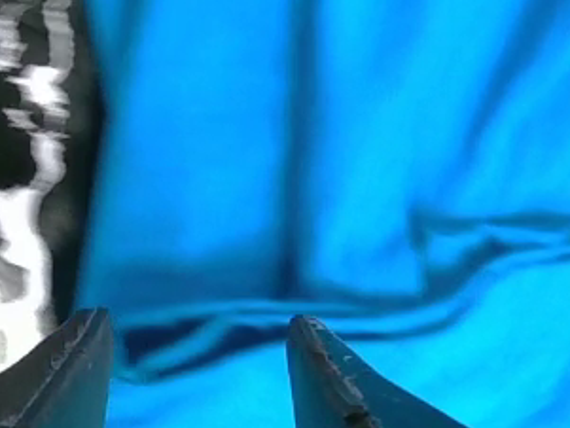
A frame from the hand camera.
depth from camera for the surface at 483,247
In centimetres, please.
23.8
Is the surface at 89,356 at less than 23 cm from the camera? (yes/no)
yes
Distance from the surface at 89,356 to the surface at 483,247? In centimetres, please.
15.1
The surface at 4,61 to the surface at 292,55, how far? In centimetres, please.
7.0
distance camera the surface at 326,108
In centimetres, please.
19.4
How far away does the surface at 302,188 sit from the point where this was shot? In centimetres, please.
19.7
The surface at 216,55 is how far from the surface at 326,108? In centimetres, please.
3.3
Estimate depth: the surface at 216,55. In centimetres, please.
17.8
